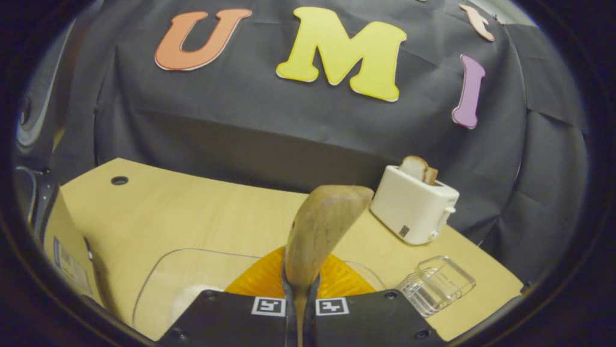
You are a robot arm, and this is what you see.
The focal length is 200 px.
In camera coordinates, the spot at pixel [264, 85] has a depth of 50 cm.
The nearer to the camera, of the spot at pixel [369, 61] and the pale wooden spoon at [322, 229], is the pale wooden spoon at [322, 229].
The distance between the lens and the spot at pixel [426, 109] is 52 cm.
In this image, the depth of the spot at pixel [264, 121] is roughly 53 cm.
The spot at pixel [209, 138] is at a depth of 54 cm.
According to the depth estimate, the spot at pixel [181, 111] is 50 cm from the camera.
